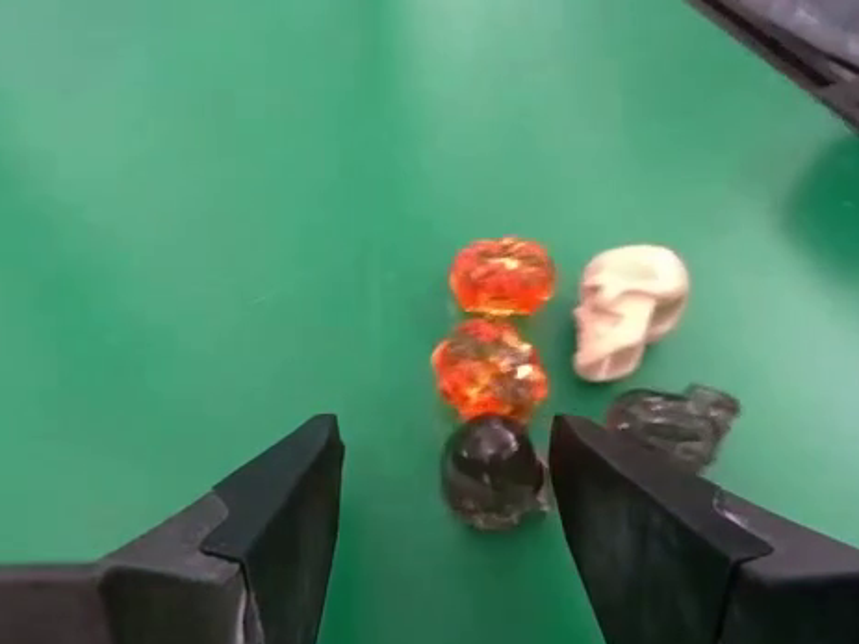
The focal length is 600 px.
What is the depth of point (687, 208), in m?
0.16
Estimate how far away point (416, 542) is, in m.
0.12
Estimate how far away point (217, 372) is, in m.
0.14
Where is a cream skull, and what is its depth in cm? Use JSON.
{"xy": [629, 309], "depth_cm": 12.1}
